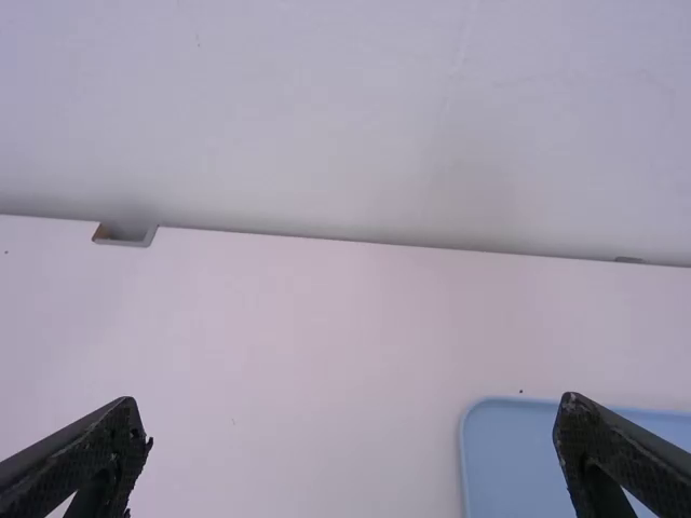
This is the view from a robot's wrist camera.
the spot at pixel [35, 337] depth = 379 mm
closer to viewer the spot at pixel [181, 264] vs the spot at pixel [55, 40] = the spot at pixel [55, 40]
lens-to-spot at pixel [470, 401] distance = 364 mm
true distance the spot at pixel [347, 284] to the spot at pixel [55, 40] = 324 mm
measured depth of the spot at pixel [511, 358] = 391 mm
